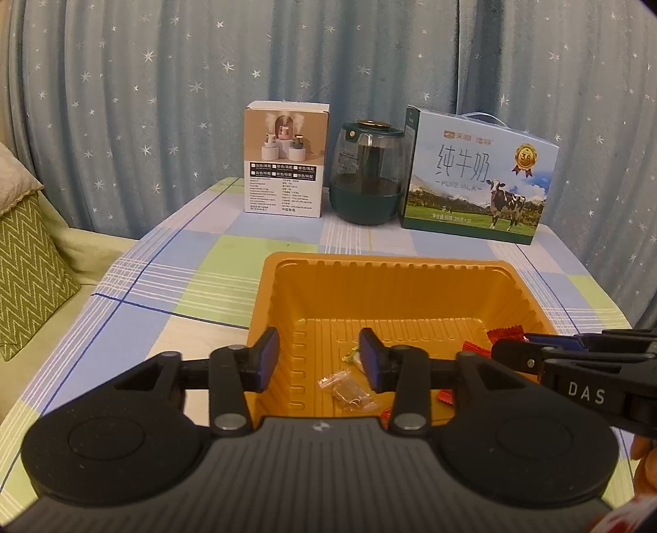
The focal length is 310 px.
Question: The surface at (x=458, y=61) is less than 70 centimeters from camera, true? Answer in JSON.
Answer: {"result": true}

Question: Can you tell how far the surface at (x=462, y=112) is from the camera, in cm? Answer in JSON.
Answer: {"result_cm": 52.5}

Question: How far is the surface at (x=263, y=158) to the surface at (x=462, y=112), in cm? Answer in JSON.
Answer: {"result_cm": 40.7}

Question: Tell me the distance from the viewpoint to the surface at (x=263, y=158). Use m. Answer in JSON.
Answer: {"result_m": 0.468}

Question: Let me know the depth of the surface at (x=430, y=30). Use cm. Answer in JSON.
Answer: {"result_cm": 43.9}

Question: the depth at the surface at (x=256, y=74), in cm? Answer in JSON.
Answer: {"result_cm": 58.3}

